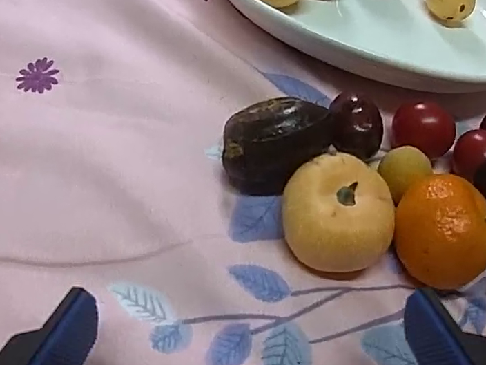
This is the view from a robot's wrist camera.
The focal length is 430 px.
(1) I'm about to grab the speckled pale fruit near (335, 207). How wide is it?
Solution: Around 42 mm.
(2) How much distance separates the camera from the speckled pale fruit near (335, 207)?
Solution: Around 148 mm.
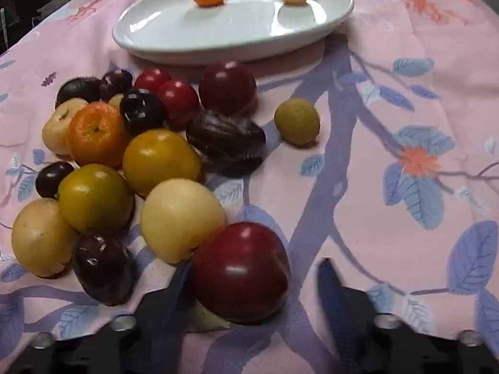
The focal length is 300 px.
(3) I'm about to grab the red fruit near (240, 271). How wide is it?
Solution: Around 39 mm.
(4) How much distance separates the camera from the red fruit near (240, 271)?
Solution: Around 102 mm.
